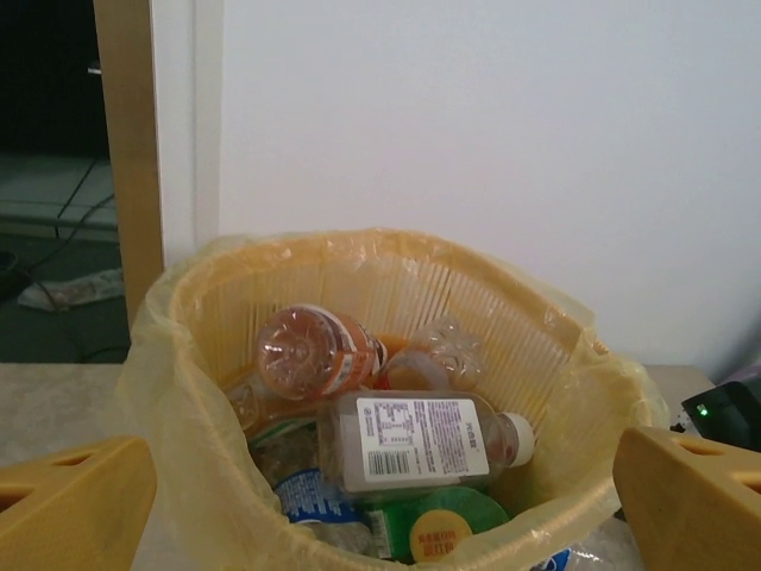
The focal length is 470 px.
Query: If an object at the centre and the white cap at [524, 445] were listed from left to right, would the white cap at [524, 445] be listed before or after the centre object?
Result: after
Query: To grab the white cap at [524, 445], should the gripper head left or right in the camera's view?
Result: right
